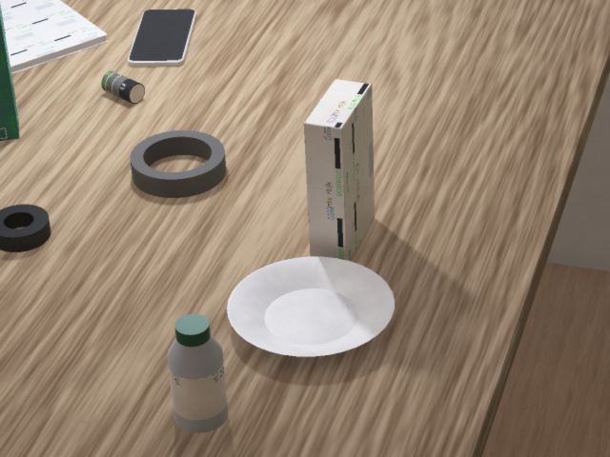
**Question:** Quick one: the plate at (311, 307) nearer the lens than the battery at (123, 87)?
**Answer:** Yes

**Question:** Which one is less deep in the scene, point (193, 353) or point (107, 63)? Reply in plain English.
**Answer:** Closer: point (193, 353)

**Question:** What is the Euclidean distance between the plate at (311, 307) and the bottle at (197, 376)? Reply in plain English.
**Answer:** Somewhere around 0.7ft.

**Question:** Straight-line distance, the battery at (123, 87) to point (193, 353)? Reply in plain English.
**Answer:** That's roughly 2.0ft.

**Question:** Between the bottle at (197, 376) and point (70, 161), which is nearer the lens? Reply in plain English.
**Answer:** Should be the bottle at (197, 376).

